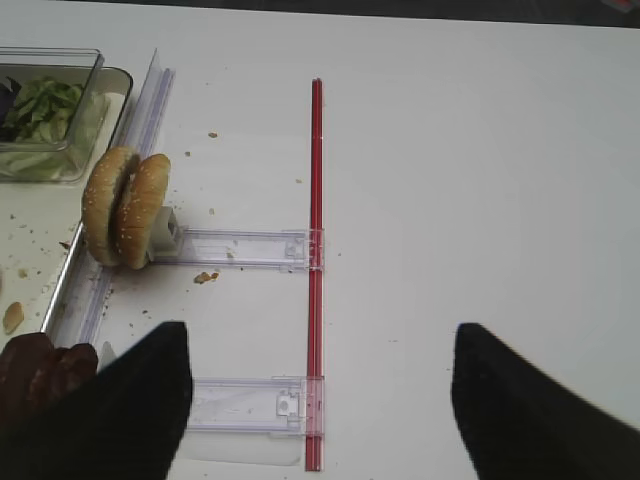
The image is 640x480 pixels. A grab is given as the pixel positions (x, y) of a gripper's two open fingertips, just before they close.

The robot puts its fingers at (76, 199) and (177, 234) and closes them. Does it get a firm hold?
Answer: Yes

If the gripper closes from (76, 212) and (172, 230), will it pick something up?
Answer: Yes

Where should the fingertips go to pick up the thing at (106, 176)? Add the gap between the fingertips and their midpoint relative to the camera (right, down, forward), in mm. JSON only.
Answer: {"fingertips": [[76, 193], [195, 208]], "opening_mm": 88, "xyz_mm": [-136, -18, 358]}

